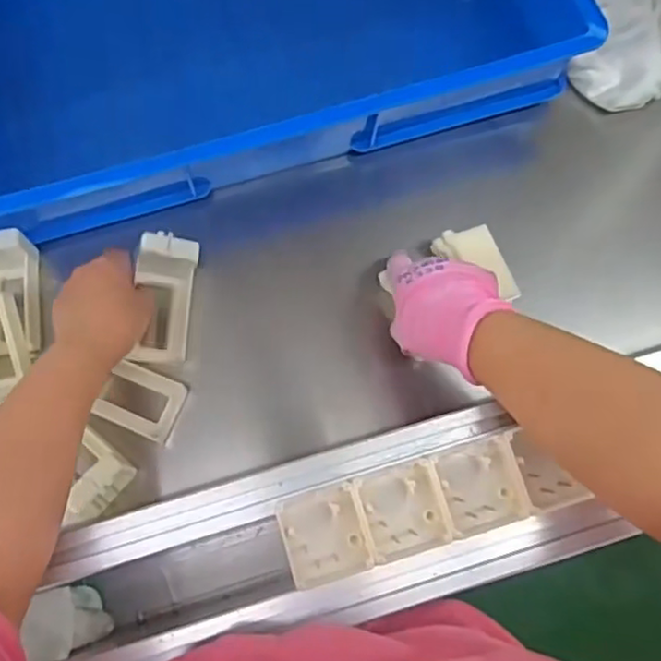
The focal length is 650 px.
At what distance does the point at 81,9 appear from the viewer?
26.50 inches

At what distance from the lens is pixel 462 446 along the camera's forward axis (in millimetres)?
431

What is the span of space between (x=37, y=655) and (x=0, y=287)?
326 millimetres

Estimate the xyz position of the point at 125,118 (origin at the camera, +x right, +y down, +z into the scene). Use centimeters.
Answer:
(-21.6, -22.2, 64.8)

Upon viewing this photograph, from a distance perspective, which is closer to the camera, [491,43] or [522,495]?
[522,495]

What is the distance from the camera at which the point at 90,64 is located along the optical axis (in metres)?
0.662

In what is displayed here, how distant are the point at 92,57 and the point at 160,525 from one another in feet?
1.672

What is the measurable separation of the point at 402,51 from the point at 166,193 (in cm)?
30.5

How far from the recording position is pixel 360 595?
0.422 meters

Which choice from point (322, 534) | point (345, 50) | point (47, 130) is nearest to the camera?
point (322, 534)

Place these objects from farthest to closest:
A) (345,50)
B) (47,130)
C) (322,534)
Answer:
1. (345,50)
2. (47,130)
3. (322,534)

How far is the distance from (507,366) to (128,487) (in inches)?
13.15

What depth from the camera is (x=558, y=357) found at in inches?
15.75

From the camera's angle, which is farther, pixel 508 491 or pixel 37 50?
pixel 37 50

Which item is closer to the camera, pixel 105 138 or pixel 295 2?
pixel 105 138

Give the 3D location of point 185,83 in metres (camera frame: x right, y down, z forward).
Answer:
(-0.157, -0.265, 0.665)

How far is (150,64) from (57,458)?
0.464 metres

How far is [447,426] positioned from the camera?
1.451 ft

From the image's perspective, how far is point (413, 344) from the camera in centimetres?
48.6

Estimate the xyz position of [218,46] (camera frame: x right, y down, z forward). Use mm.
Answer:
(-124, -312, 682)

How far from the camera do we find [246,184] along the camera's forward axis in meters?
0.631

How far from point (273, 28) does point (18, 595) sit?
604 mm

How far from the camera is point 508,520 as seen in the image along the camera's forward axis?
42.3 cm
